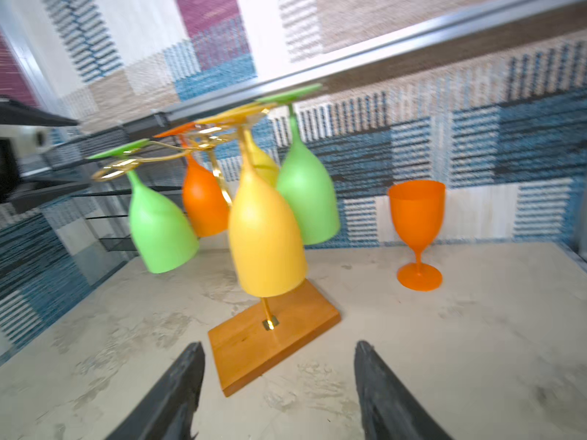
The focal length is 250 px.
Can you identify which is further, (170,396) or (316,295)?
(316,295)

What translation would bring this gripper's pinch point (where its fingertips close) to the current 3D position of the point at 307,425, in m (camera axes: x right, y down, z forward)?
(0.024, 0.191, 0.220)

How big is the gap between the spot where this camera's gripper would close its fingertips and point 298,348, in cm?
34.0

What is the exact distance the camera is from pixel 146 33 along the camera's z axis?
0.528 meters

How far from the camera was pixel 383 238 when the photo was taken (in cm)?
61.7

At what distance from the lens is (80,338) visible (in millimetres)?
535

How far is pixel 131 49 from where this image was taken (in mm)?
554

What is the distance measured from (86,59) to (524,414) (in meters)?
1.021

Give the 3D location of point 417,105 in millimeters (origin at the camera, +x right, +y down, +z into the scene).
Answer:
(232, -201, 480)

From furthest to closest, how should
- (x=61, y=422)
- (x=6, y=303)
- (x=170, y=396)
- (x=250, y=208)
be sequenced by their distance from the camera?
(x=6, y=303) → (x=61, y=422) → (x=250, y=208) → (x=170, y=396)

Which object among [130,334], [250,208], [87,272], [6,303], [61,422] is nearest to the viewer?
[250,208]

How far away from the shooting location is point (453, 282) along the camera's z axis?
18.15 inches

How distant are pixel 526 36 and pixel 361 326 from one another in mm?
493

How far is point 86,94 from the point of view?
2.111 ft

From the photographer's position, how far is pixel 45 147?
0.342 meters

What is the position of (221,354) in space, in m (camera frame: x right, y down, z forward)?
(-0.120, 0.206, 0.402)

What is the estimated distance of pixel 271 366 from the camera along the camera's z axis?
15.18 inches

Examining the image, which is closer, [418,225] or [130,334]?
[418,225]

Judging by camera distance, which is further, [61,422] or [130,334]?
[130,334]

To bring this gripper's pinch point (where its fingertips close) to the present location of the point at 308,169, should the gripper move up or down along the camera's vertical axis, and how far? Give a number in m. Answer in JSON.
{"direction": "up", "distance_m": 0.106}

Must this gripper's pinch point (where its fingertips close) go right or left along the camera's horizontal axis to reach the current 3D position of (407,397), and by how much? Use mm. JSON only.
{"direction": "right", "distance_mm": 38}

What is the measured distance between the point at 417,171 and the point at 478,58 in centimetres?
19.3

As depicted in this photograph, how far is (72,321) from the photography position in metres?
0.598

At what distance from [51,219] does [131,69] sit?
18.49 inches

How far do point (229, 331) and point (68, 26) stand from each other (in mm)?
773

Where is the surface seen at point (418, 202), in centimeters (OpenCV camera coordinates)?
(18.7, -2.4, 38.7)

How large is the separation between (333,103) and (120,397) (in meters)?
0.632
